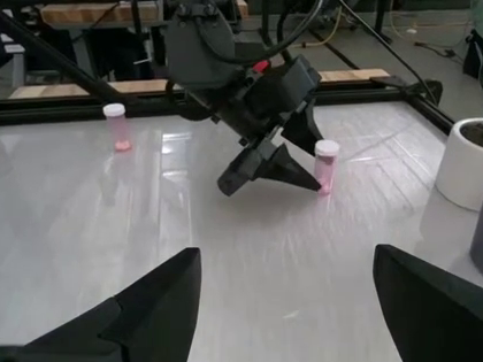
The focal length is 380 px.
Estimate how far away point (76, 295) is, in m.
0.323
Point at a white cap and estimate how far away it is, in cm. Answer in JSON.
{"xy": [327, 147], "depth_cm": 41.6}
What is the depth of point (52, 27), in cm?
137.5
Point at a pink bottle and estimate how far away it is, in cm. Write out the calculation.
Pixel: (115, 110)
Edge pixels: (113, 103), (121, 151)
Size in pixels = sqrt((121 - 113)^2 + (151 - 103)^2) = 49 px
True size ≈ 6.4 cm
Depth = focal length * true size / size in pixels = 380 * 6.4 / 49 = 49.6 cm
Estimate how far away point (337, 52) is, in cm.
321.7
